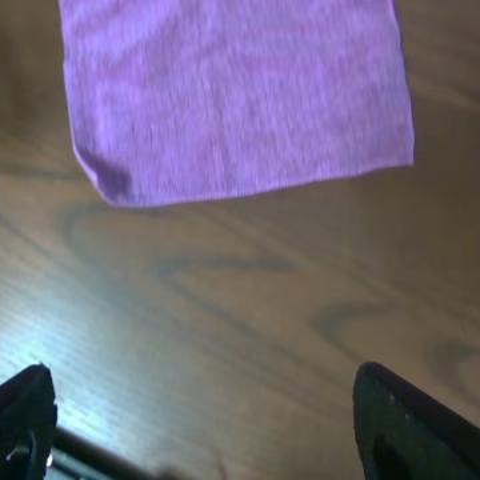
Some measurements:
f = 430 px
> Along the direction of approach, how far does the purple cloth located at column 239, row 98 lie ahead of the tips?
323mm
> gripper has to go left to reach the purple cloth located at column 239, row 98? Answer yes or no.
No
